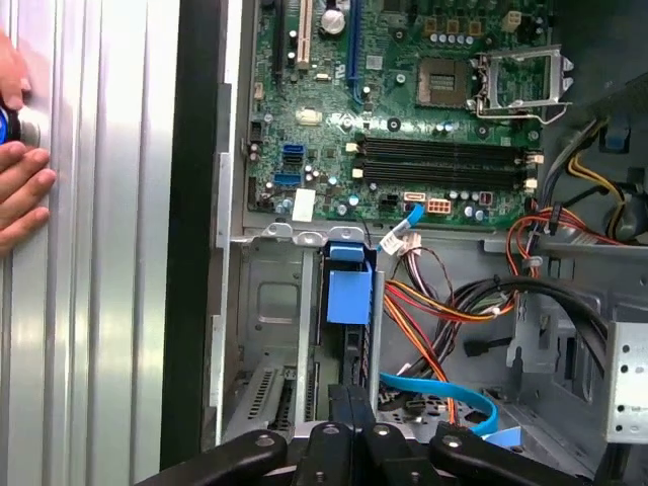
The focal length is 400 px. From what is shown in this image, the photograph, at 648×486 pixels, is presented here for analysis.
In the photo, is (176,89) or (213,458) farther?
(176,89)

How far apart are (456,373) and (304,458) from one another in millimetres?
298

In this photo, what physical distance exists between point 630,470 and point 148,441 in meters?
0.366

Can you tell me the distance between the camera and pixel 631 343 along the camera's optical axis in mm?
196

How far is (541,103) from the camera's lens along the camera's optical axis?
0.314 metres

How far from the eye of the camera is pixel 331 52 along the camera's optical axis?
333 millimetres

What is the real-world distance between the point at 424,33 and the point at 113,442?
17.93 inches

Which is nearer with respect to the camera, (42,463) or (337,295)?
(337,295)

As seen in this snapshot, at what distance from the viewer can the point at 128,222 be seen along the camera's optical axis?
1.174 feet

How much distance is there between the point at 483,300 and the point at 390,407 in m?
0.119

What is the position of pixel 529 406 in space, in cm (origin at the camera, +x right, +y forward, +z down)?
(17.2, 33.3, 13.3)

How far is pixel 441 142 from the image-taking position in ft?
1.082

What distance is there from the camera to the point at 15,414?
1.184 feet

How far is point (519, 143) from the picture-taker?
1.106 feet

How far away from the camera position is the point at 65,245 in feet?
1.173

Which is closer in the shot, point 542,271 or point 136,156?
point 542,271

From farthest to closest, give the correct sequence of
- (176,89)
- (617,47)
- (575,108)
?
(575,108) → (617,47) → (176,89)

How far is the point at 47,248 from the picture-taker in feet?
1.171

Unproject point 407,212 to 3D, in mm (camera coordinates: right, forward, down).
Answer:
(70, 337, -30)

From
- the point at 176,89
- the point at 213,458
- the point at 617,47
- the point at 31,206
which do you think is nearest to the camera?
the point at 213,458

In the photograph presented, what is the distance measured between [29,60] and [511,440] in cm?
45.6

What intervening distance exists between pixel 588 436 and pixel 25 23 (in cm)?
54.8

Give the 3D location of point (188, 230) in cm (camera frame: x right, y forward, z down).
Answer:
(-6.2, 18.2, -0.8)
